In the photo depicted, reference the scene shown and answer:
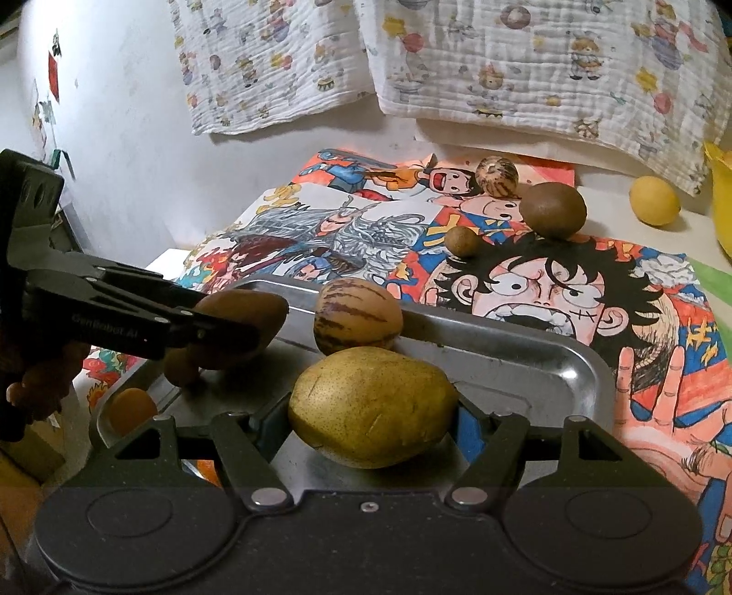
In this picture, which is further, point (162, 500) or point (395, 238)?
point (395, 238)

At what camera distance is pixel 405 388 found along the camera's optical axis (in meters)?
0.117

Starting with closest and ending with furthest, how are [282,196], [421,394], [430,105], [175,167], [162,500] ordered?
[162,500]
[421,394]
[430,105]
[282,196]
[175,167]

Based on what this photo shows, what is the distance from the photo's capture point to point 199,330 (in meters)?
0.165

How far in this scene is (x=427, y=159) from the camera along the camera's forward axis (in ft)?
1.533

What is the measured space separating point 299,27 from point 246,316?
490 millimetres

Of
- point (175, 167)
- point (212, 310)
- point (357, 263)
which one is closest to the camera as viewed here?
point (212, 310)

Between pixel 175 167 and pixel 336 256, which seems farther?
pixel 175 167

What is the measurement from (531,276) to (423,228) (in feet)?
0.400

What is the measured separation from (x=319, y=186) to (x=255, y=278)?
188mm

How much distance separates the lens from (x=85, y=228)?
7.007 feet

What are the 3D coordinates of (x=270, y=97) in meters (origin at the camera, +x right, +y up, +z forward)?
(-0.182, 0.395, 0.512)

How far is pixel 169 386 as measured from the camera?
0.221 meters

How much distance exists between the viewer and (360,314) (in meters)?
0.182

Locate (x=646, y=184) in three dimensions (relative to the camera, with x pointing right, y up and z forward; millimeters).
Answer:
(294, 140, 255)

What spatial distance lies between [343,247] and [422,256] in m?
0.081

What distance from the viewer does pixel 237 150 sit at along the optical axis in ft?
2.164

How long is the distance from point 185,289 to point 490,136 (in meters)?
0.390

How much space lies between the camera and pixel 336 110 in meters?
0.485

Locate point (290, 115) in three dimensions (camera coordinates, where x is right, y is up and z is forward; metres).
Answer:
(-0.138, 0.347, 0.510)

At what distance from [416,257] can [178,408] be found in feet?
0.731

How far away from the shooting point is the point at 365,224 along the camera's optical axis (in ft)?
1.160

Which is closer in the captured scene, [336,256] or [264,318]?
[264,318]
